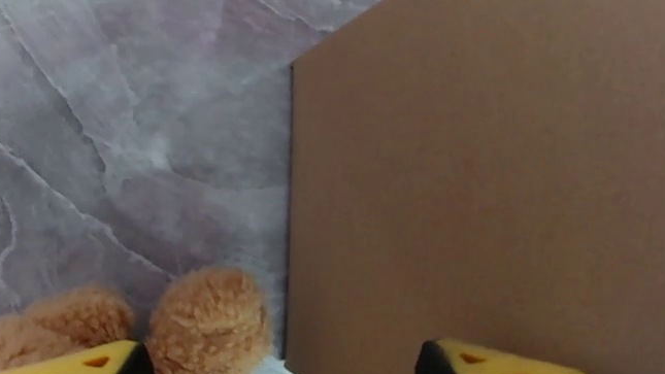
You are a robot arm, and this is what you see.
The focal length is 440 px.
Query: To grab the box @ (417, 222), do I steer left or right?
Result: right
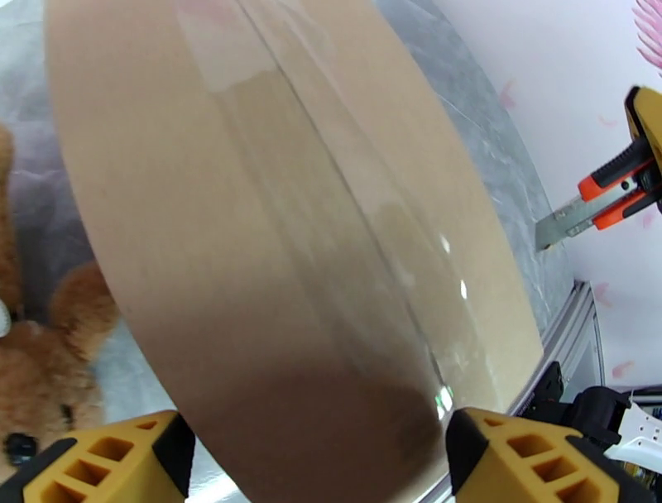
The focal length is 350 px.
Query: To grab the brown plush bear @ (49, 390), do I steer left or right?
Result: left
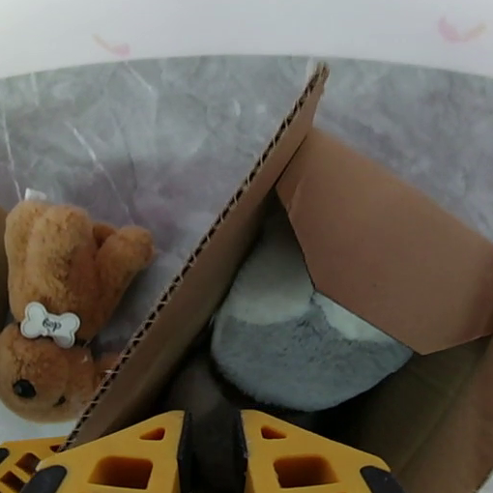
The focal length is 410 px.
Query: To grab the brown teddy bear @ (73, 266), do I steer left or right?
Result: left
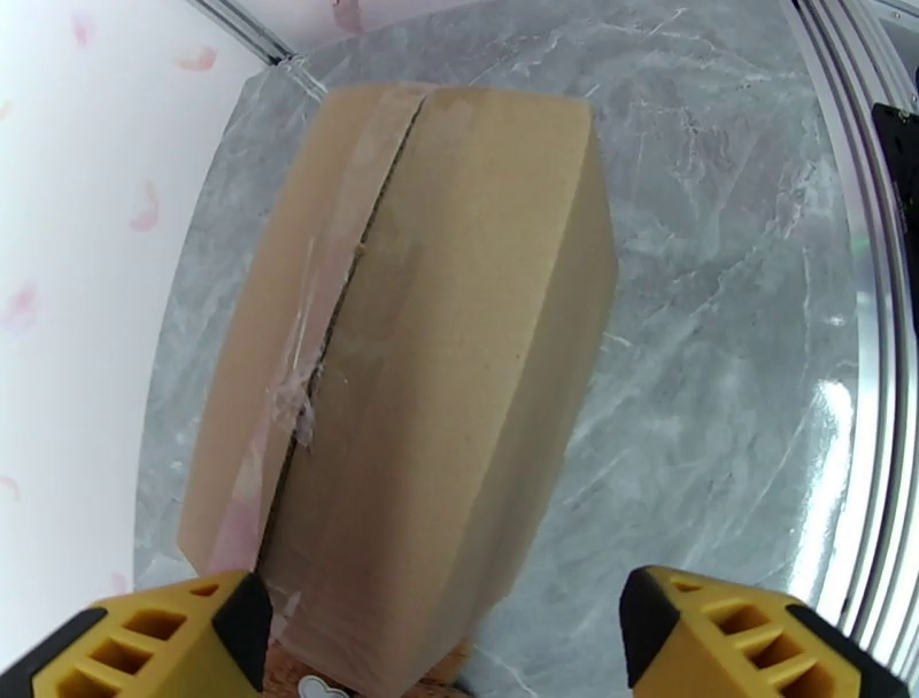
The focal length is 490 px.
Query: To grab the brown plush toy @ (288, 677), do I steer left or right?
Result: left
